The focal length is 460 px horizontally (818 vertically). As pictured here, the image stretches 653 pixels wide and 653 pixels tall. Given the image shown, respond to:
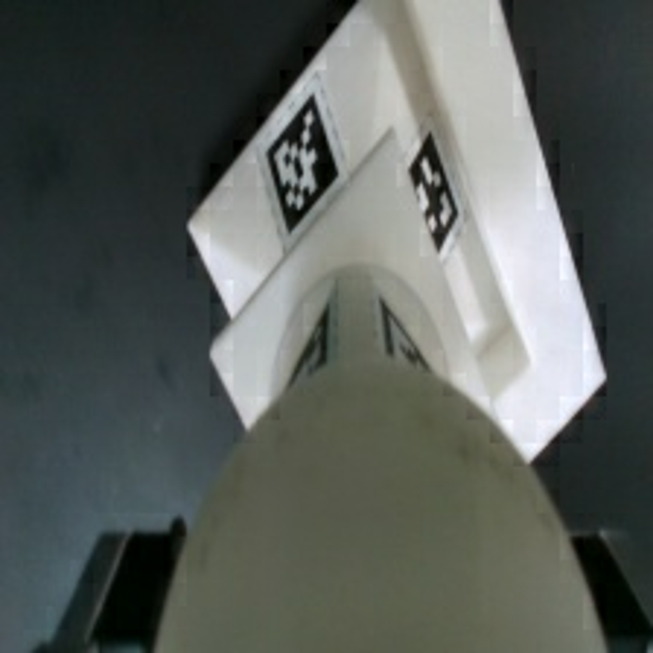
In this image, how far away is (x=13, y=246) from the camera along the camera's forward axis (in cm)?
17.7

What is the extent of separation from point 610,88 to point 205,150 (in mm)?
148

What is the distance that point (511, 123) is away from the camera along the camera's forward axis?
5.51 inches

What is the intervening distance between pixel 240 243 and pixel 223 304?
0.03 meters

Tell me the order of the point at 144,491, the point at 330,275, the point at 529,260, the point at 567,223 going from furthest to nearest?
the point at 144,491, the point at 567,223, the point at 529,260, the point at 330,275

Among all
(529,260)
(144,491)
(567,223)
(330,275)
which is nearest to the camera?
(330,275)

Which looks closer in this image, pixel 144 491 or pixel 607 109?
pixel 607 109

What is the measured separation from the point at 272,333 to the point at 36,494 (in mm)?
147

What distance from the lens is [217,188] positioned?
0.16 meters

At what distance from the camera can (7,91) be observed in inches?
6.51

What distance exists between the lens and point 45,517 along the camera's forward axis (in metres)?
0.20

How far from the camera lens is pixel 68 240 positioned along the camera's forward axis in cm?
17.7

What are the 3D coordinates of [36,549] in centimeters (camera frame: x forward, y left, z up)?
(20.7, 13.2, -5.8)

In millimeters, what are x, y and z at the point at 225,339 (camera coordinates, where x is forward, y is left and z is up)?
(118, 27, -3)

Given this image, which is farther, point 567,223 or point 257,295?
point 567,223

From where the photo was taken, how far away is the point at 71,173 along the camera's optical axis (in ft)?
0.56

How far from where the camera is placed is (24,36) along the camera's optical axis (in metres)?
0.16

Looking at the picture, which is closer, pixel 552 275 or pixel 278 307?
pixel 278 307

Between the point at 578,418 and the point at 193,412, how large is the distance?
0.533 ft

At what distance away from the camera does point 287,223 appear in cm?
15.3

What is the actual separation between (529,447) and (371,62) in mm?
94

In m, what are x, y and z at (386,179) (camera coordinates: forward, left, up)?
(0.109, -0.013, 0.019)

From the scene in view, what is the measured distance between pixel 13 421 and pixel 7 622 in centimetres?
6.3
